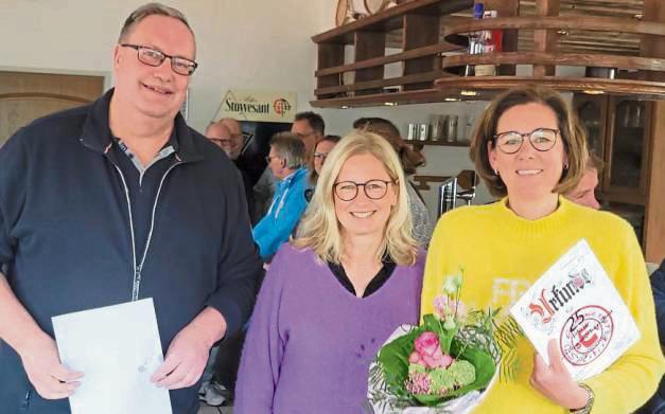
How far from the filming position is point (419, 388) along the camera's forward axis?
1319mm

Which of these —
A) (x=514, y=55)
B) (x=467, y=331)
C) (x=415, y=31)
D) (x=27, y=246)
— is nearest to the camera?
(x=467, y=331)

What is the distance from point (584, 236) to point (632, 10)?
14.2 ft

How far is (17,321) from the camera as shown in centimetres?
160

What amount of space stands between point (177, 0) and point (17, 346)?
175 inches

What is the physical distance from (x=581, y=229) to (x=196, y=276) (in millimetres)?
855

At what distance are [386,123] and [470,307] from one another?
2.24m

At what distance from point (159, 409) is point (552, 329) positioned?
0.84m

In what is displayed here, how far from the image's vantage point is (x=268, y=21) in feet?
19.4

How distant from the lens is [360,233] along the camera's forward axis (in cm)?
183

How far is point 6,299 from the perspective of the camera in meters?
1.62

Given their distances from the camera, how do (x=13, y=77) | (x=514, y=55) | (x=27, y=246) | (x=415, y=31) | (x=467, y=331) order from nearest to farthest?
(x=467, y=331) < (x=27, y=246) < (x=514, y=55) < (x=415, y=31) < (x=13, y=77)

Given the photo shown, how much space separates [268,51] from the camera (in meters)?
5.95

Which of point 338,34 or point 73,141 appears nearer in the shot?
point 73,141

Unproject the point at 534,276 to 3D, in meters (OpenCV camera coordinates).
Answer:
(0.40, 0.14, 1.55)

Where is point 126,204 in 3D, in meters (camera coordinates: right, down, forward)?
(-0.46, 0.00, 1.73)

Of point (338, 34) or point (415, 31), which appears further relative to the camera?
point (338, 34)

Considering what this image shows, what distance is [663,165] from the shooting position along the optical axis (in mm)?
5902

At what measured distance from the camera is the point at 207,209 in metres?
1.84

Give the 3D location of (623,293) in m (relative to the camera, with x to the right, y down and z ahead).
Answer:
(0.56, 0.17, 1.51)

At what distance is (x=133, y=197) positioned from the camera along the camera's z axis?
1747 millimetres

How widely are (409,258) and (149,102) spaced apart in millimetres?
696

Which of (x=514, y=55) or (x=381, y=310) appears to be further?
(x=514, y=55)
